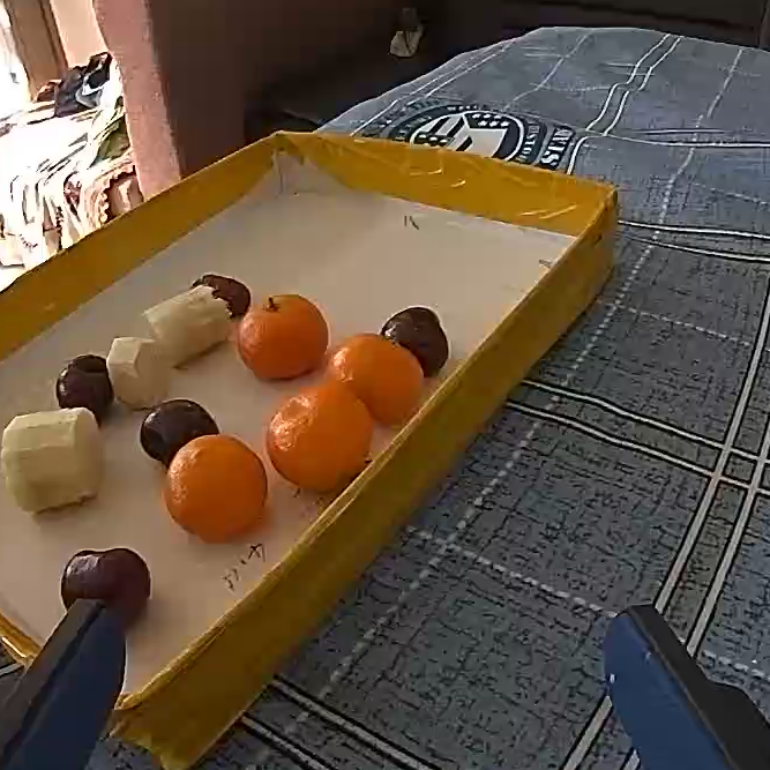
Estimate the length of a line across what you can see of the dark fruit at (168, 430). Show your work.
Actual size ≈ 2.8 cm
Endpoints: (142, 447), (203, 408)
Size in the image = sqrt((203 - 142)^2 + (447 - 408)^2) = 72 px
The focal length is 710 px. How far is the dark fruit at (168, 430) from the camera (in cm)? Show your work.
Distance from the camera = focal length * actual size / size in the image = 710 * 2.8 / 72 = 27.6 cm
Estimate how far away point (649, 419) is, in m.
0.26
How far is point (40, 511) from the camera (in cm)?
25.5
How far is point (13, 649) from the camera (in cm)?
16.7
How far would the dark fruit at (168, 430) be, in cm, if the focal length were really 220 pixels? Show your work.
Distance from the camera = focal length * actual size / size in the image = 220 * 2.8 / 72 = 8.6 cm
